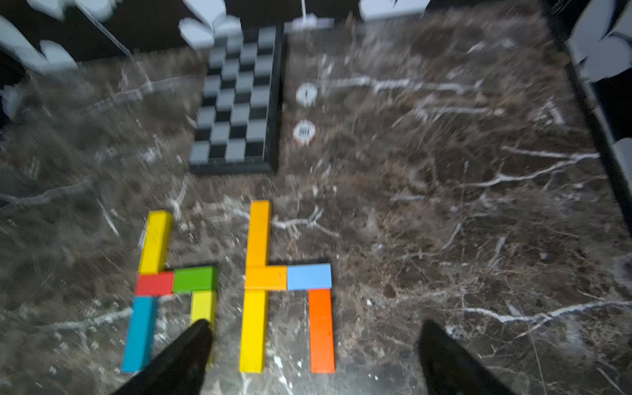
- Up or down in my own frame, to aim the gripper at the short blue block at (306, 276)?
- down
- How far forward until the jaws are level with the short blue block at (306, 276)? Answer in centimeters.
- roughly 15.8 cm
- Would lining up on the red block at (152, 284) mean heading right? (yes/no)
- no
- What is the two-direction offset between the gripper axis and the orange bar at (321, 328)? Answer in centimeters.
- 0.9 cm right, 16.9 cm down
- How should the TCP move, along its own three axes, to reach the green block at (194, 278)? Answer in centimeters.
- 17.1 cm left, 14.6 cm down, 17.1 cm forward
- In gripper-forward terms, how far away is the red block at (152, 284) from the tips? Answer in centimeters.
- roughly 17.2 cm
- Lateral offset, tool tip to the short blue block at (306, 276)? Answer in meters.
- 0.011 m left
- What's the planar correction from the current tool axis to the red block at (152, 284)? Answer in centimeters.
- 23.5 cm left, 15.8 cm down
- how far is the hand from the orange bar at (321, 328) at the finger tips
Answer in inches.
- roughly 8.1 in
